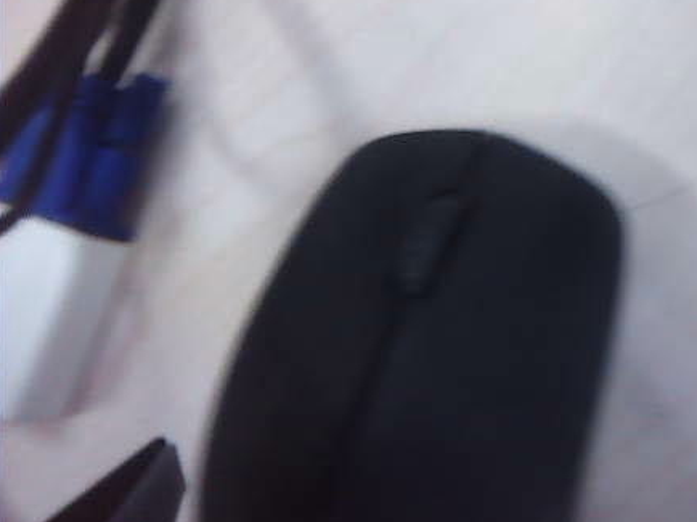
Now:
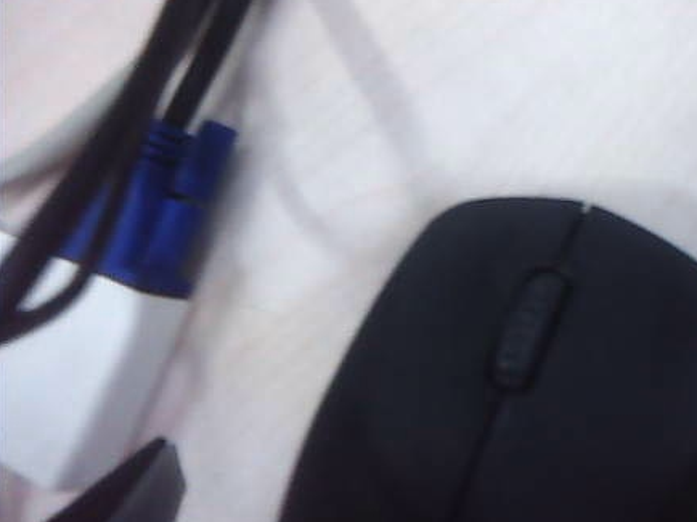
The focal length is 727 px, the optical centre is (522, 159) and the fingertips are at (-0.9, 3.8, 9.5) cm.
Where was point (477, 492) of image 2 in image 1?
[381, 390]
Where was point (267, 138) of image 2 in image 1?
[199, 90]
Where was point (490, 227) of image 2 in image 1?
[402, 157]
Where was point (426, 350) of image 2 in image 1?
[337, 267]
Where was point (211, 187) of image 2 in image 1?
[145, 136]
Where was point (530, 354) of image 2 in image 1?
[431, 266]
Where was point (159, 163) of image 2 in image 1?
[91, 114]
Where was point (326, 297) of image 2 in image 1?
[259, 234]
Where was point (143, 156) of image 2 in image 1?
[74, 109]
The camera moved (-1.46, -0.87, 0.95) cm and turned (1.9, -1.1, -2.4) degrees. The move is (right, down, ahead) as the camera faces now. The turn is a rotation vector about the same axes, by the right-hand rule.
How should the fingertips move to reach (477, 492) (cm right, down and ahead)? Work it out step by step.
Match in image 1: (381, 390)
Lens distortion: small
Without the rotation = (381, 390) rotated by (-1.9, 1.1, 2.4) degrees = (384, 410)
Parallax in x = 384 − 477 = -93 px
Pixels from centre = 384 − 522 = -138 px
Depth = (focal length × move right − pixels from centre × move ahead) / parallax = (727 × (-1.46) − (-138) × 0.95) / (-93) = (-1061.42 − (-131.1)) / (-93) = -930.32 / (-93) = 10.0 cm
Right of the camera = (x − centre x) × depth / focal length = (477 − 522) × 10.0 / 727 = -0.6 cm
Down from the camera = (y − centre y) × depth / focal length = (492 − 159) × 10.0 / 727 = 4.6 cm
Offset = (right, down, depth) − fingertips = (-0.6, 4.6, 10.0) − (-0.9, 3.8, 9.5) = (0.3, 0.8, 0.5) cm
Between the fingers? yes
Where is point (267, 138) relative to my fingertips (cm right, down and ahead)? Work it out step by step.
Match in image 1: (199, 90)
Lens distortion: small
Without the rotation = (199, 90) rotated by (-1.9, 1.1, 2.4) degrees = (219, 102)
Parallax in x = 219 − 267 = -48 px
Pixels from centre = 219 − 522 = -303 px
Depth = (focal length × move right − pixels from centre × move ahead) / parallax = (727 × (-1.46) − (-303) × 0.95) / (-48) = (-1061.42 − (-287.85)) / (-48) = -773.57 / (-48) = 16.1 cm
Right of the camera = (x − centre x) × depth / focal length = (267 − 522) × 16.1 / 727 = -5.6 cm
Down from the camera = (y − centre y) × depth / focal length = (138 − 159) × 16.1 / 727 = -0.5 cm
Offset = (right, down, depth) − fingertips = (-5.6, -0.5, 16.1) − (-0.9, 3.8, 9.5) = (-4.7, -4.3, 6.6) cm
Between the fingers? no
